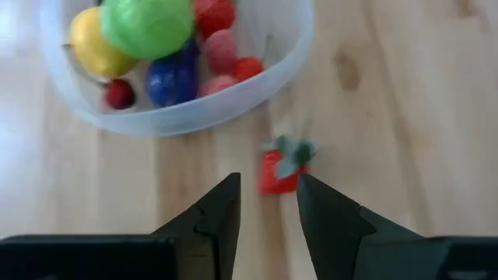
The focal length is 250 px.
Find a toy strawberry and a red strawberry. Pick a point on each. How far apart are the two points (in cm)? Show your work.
Toy strawberry: pixel (289, 152), depth ≈ 16.9 cm
Red strawberry: pixel (274, 185), depth ≈ 16.8 cm
Offset in the image plane ≈ 2.4 cm
Depth offset = 16.9 - 16.8 = 0.1 cm
Distance = √(offset in the image plane² + depth offset²) = √(2.4² + 0.1²) = 2.4 cm
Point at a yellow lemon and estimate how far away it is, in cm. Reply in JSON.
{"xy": [103, 59], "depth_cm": 15.0}
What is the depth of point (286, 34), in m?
0.199
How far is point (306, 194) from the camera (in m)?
0.090
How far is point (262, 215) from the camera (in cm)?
17.6
